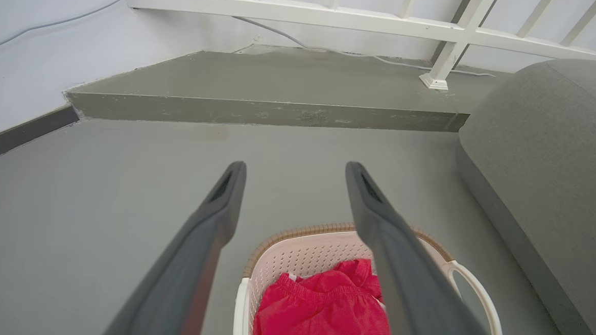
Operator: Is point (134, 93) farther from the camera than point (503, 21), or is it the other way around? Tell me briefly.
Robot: Farther: point (503, 21)
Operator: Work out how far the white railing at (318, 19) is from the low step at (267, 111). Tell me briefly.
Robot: Approximately 259 mm.
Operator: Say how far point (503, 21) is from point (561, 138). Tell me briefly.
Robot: It's about 654 mm.
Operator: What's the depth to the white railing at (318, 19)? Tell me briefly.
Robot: That's 595 mm.
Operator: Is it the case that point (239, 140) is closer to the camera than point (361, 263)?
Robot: No
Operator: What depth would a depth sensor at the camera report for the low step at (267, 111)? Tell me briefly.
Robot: Close to 632 mm.
